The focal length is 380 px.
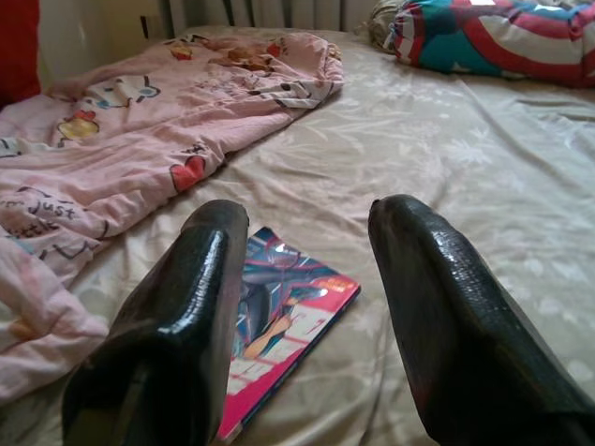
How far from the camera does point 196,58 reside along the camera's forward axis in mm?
1079

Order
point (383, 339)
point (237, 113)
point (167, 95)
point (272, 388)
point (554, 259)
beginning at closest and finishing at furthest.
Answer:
point (272, 388) → point (383, 339) → point (554, 259) → point (237, 113) → point (167, 95)

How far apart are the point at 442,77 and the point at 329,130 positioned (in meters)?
0.482

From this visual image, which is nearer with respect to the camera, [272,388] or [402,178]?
[272,388]

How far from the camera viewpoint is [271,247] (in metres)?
0.469

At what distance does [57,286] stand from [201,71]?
2.514 feet

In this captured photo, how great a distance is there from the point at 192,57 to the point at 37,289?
92.1cm

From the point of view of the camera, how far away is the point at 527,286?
0.442m

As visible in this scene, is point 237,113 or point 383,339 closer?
point 383,339

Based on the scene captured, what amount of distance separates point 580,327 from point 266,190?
0.431 metres

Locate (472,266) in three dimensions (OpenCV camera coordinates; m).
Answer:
(0.030, 0.008, 0.065)

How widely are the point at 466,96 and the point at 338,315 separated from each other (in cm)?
76.9

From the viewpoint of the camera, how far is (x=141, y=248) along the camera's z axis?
1.573 ft

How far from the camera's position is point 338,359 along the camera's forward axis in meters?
0.364

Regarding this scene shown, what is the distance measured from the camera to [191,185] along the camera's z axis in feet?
1.876

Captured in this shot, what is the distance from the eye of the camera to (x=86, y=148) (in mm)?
595

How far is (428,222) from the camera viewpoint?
0.077m

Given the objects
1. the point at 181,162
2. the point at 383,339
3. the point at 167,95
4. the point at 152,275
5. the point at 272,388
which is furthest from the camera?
the point at 167,95

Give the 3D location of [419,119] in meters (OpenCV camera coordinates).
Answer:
(0.266, -0.228, 0.821)

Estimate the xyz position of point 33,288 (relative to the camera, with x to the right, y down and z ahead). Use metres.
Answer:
(-0.247, 0.061, 0.347)

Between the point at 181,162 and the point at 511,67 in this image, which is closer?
the point at 181,162

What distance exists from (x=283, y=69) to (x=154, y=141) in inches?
20.25

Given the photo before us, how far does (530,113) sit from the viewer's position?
0.842m
